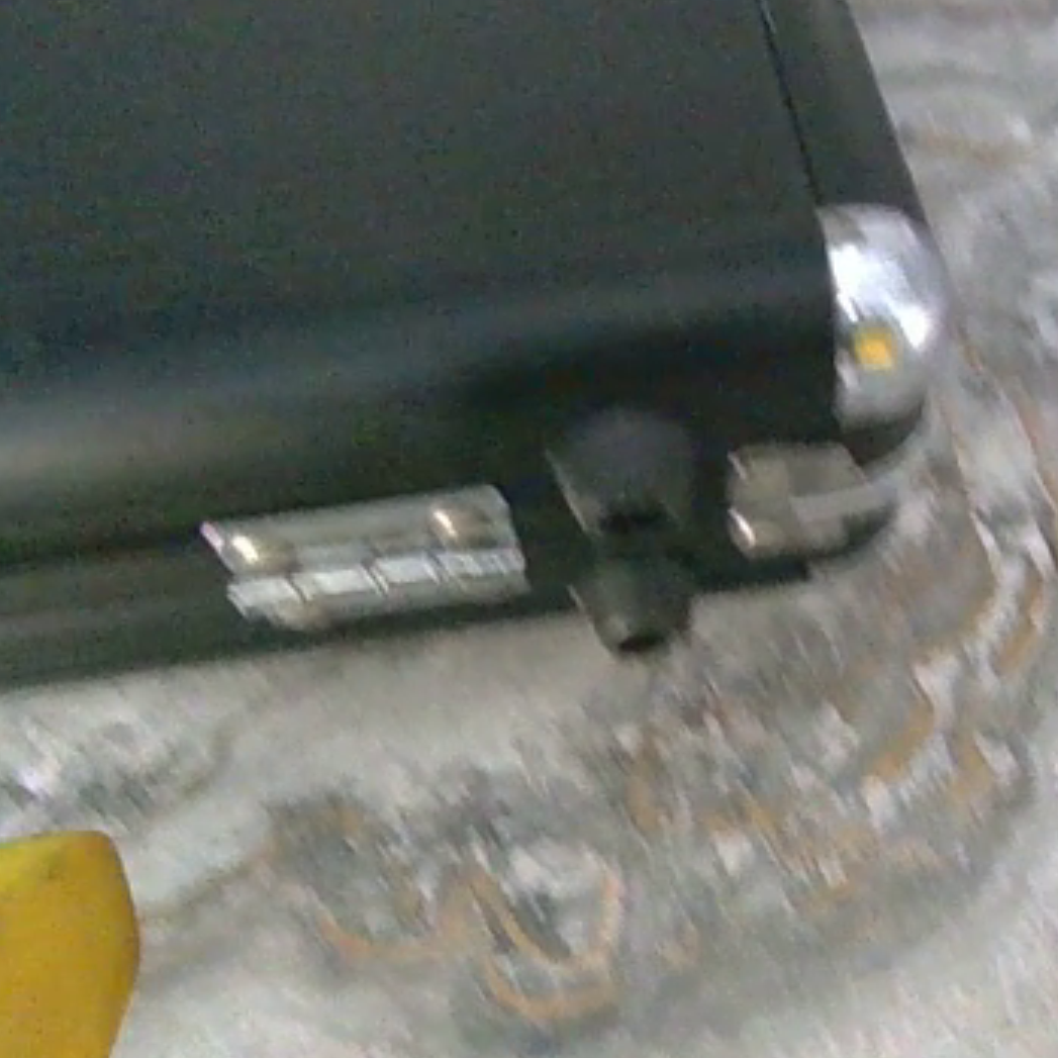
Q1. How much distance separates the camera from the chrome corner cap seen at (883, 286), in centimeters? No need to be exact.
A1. Its depth is about 12 centimeters.

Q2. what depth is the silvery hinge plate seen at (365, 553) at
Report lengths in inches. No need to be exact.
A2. Looks like 5 inches.

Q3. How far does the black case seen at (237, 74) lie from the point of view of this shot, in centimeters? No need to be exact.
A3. Close to 13 centimeters.

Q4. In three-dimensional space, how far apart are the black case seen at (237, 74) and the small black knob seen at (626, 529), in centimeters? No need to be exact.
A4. Best guess: 7 centimeters.

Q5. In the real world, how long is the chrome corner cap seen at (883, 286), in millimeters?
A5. close to 22 millimeters

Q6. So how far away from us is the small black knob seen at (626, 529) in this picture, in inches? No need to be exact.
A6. I'd say 5 inches.

